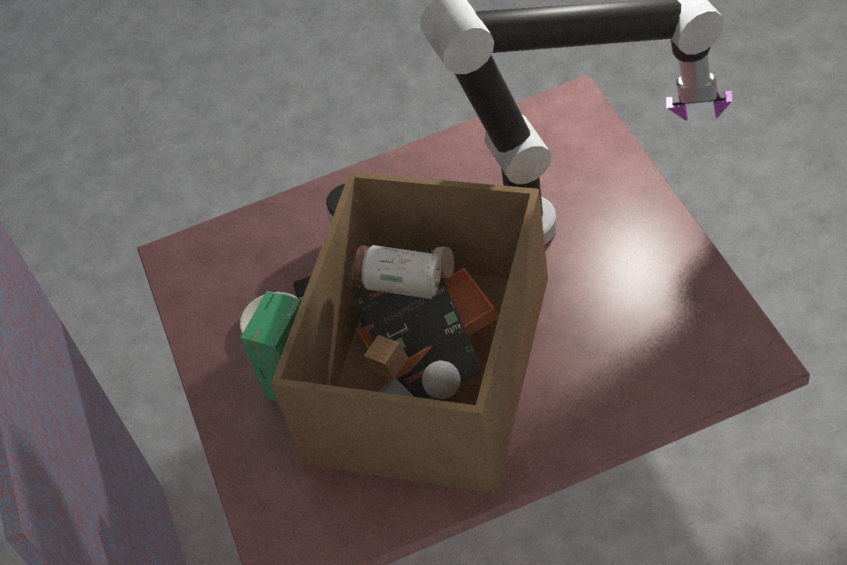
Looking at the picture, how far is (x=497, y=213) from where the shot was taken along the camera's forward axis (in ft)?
6.456

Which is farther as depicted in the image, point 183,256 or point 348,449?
point 183,256

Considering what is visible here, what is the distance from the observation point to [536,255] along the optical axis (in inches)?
77.19

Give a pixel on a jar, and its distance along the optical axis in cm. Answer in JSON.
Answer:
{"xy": [397, 271], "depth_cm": 187.6}

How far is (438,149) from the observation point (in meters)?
2.302

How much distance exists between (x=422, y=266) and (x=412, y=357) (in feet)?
0.488

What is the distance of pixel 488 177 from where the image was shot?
2.244 meters

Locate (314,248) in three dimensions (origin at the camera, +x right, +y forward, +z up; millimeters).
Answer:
(-188, 2197, 58)

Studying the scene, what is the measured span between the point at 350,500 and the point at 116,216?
1709mm

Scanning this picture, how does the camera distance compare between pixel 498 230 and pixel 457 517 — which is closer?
pixel 457 517

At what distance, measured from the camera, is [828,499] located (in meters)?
2.593

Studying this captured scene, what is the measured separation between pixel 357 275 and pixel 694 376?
0.532 metres

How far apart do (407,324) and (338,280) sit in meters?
0.127

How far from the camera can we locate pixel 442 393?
186.7cm

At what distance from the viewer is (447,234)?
204.0 cm

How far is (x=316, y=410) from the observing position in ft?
5.873

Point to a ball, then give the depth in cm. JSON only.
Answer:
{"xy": [441, 380], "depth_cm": 186.1}

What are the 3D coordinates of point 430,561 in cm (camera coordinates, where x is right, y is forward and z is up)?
(1.4, 263.0, -57.3)

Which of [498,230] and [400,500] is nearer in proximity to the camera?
[400,500]
